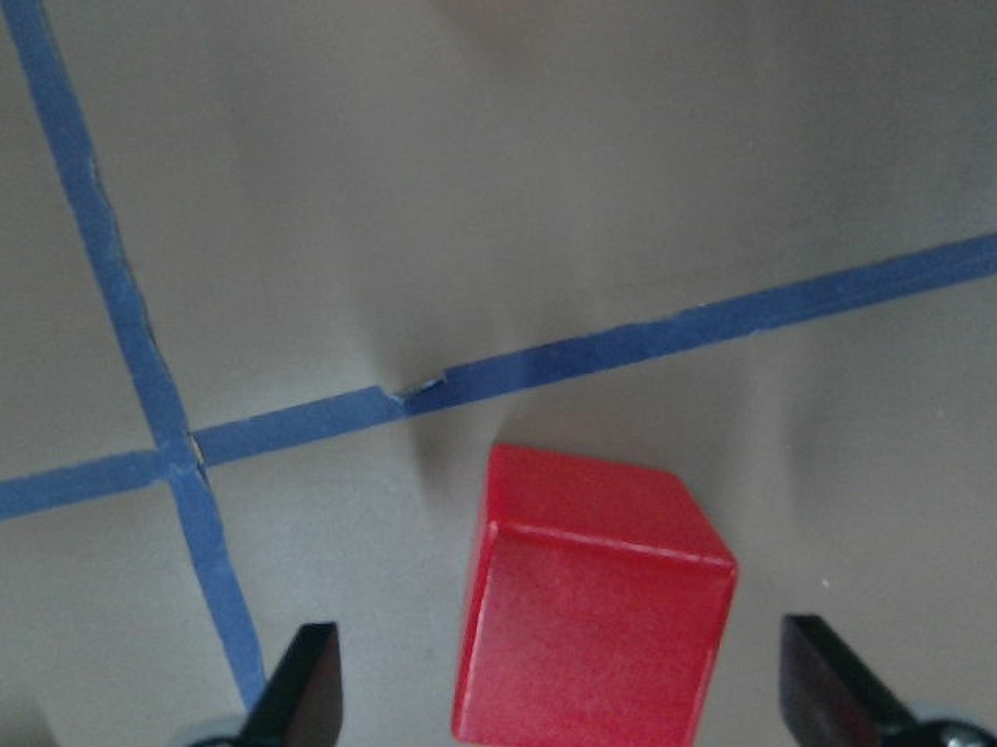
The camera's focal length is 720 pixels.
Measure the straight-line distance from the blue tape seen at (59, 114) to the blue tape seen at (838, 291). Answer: 7.4 inches
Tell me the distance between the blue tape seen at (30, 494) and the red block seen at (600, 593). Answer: 5.8 inches
